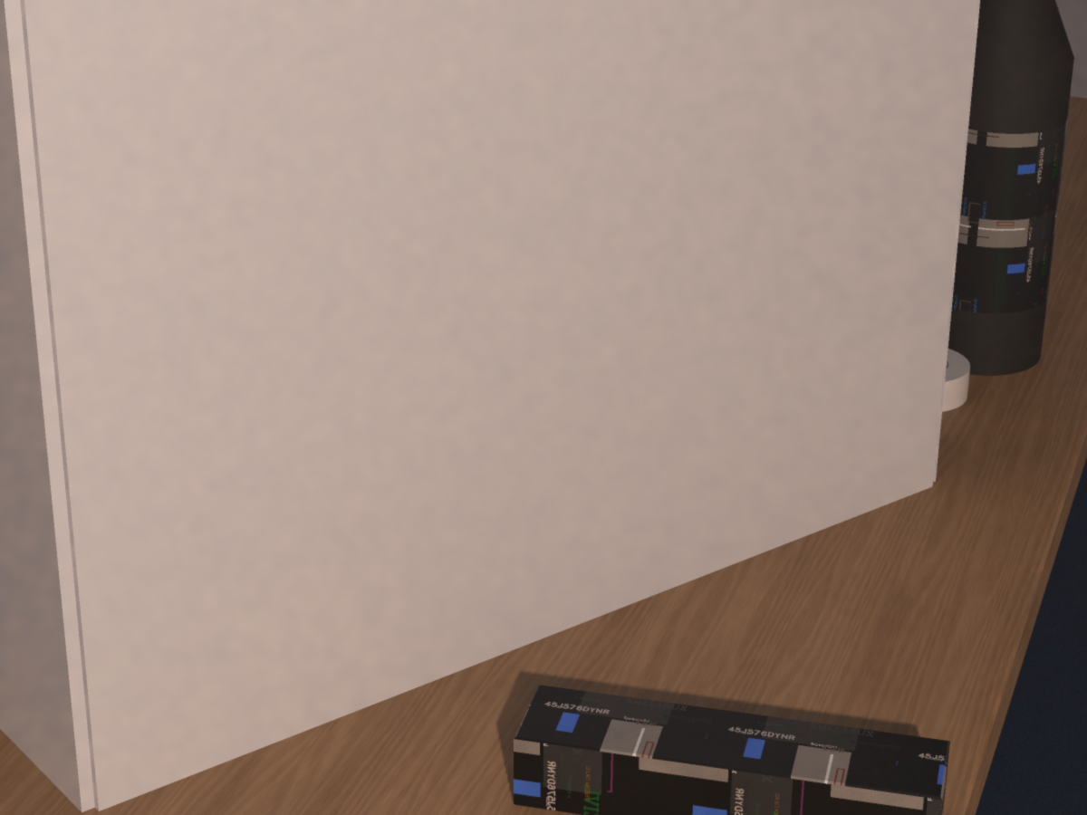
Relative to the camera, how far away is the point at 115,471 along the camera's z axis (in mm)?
877

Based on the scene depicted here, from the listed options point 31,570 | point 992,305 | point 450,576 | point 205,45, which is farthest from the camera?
point 992,305

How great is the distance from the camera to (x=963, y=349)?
1331 millimetres

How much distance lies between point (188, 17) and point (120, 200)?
0.07m

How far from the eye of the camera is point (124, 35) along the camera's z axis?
81.4 centimetres

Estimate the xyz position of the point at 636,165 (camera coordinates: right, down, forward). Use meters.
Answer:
(0.041, -0.107, 0.990)

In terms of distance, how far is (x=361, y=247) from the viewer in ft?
3.00

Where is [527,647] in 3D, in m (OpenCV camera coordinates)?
(-0.007, 0.112, 1.050)

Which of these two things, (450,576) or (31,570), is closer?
(31,570)

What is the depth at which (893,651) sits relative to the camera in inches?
41.35

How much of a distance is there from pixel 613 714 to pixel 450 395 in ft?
0.50

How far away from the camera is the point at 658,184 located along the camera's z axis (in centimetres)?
100.2

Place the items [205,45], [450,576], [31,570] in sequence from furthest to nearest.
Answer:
[450,576] > [31,570] > [205,45]

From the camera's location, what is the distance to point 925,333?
1154 mm

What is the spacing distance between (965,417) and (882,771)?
417 mm

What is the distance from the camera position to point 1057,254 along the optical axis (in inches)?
59.65

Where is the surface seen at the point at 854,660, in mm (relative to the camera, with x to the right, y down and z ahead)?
(144, 117, 1043)

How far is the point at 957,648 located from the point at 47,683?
0.42m

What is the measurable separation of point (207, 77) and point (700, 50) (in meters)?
0.25

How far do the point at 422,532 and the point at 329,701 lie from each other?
0.279 feet

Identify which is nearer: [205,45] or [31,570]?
[205,45]

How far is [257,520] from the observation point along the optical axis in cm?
92.9
